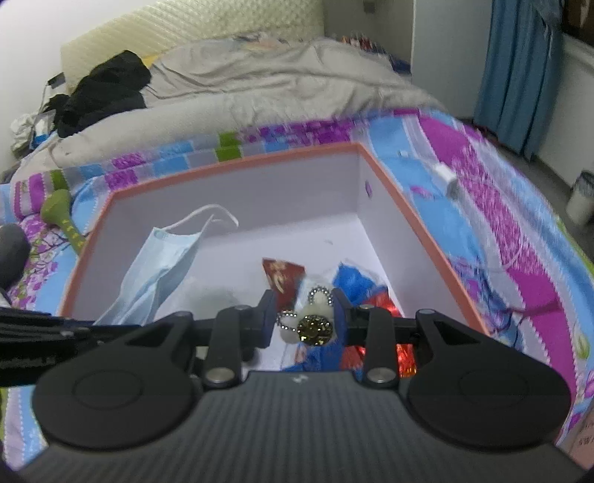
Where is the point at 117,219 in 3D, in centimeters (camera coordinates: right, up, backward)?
(-24.0, 1.2, -30.4)

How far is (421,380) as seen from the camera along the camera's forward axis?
0.169ft

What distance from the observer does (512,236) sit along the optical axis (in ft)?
1.099

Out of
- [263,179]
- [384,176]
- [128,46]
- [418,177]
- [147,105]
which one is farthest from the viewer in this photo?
[128,46]

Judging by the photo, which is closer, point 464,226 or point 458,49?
point 464,226

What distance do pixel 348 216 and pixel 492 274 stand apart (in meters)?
0.222

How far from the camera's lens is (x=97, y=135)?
0.543 m

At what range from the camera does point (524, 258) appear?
0.990 feet

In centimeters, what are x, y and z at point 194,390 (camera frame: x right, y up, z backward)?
(-2.3, -3.5, -4.9)

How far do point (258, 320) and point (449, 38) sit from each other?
1995mm

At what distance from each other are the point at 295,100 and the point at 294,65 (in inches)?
9.56

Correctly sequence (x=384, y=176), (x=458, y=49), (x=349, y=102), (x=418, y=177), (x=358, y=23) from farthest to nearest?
(x=358, y=23), (x=458, y=49), (x=349, y=102), (x=418, y=177), (x=384, y=176)

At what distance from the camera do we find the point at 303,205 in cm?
38.1

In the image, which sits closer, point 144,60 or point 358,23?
point 144,60

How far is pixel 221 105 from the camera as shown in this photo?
21.69 inches

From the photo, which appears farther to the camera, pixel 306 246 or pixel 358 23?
pixel 358 23

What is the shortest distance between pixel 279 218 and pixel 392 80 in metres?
0.671

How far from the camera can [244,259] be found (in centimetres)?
36.1

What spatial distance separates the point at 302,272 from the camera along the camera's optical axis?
12.37 inches

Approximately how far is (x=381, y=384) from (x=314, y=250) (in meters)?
0.309

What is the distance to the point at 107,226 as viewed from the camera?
278 mm

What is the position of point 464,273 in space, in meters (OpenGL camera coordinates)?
(0.211, -0.058, -0.308)

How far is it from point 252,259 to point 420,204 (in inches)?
10.69
